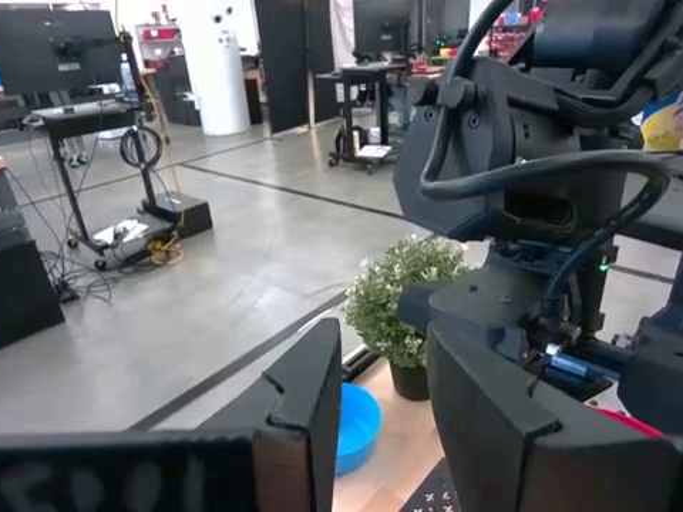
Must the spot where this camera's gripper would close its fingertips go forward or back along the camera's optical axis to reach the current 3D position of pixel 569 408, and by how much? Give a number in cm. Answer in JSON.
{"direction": "back", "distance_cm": 4.4}

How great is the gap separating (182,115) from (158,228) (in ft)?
11.066

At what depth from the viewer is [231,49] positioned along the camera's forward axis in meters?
5.408

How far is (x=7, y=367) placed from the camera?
2126 mm

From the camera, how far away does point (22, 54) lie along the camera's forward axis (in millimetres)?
2509

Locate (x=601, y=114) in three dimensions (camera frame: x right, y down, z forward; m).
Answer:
(0.121, -0.066, 0.212)

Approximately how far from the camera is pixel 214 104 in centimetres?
562.2

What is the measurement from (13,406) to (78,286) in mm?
996

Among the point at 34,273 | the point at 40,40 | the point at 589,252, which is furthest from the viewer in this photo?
the point at 40,40

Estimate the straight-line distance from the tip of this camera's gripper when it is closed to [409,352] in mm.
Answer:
432

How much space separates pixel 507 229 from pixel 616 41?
10.5cm

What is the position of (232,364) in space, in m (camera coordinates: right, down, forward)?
(-0.485, 0.485, 2.050)

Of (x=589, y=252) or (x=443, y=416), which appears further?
(x=589, y=252)

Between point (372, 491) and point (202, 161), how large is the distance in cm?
498.6

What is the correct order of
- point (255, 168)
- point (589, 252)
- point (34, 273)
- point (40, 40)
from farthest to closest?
point (255, 168)
point (40, 40)
point (34, 273)
point (589, 252)

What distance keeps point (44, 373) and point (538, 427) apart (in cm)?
248.0

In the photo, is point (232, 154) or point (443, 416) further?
point (232, 154)

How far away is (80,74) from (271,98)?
2943 mm

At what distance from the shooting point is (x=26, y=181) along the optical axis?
3844 millimetres

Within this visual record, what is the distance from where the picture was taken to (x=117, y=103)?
2.887m

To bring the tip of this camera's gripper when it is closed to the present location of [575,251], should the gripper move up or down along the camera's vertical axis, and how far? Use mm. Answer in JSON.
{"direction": "up", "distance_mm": 23}

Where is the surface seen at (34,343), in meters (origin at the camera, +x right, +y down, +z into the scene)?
(-1.529, 0.437, 2.289)

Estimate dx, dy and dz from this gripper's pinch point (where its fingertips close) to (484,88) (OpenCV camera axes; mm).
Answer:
(50, -92, 87)

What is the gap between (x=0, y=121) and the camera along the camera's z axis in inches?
151.62

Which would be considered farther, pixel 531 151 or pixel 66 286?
pixel 66 286

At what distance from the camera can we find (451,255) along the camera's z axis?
1.848ft

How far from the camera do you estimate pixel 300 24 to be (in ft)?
17.304
